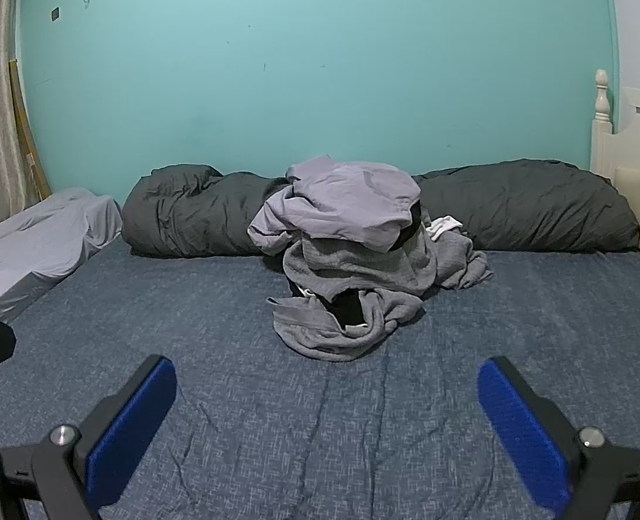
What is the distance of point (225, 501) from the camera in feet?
1.457

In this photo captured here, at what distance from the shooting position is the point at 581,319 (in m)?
0.670

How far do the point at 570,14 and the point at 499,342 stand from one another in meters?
1.248

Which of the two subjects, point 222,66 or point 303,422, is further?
point 222,66

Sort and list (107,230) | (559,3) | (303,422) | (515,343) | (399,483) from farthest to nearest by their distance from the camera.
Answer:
1. (107,230)
2. (559,3)
3. (515,343)
4. (303,422)
5. (399,483)

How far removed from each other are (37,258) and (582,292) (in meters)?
1.716

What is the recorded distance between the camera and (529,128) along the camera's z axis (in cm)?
113.4

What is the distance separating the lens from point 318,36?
3.706 feet

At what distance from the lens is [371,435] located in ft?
1.740

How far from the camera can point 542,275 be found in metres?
0.851

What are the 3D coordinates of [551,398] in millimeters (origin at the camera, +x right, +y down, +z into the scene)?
(416, 252, 518)

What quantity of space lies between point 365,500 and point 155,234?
1.006m

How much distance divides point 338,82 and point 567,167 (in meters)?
0.884

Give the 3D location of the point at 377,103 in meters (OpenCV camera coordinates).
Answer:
(0.206, -0.569, 1.210)

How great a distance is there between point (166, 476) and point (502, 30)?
1577 millimetres

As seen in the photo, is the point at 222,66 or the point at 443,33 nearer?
the point at 443,33

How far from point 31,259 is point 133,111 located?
2.576ft

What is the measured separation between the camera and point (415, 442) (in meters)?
0.509

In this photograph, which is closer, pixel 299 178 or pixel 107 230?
pixel 299 178

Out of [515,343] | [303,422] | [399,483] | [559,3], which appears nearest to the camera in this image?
[399,483]

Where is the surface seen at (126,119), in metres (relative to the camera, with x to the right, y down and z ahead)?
(-0.885, -0.633, 1.378)

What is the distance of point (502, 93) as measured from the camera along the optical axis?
3.598ft

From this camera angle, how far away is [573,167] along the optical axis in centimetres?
102.3
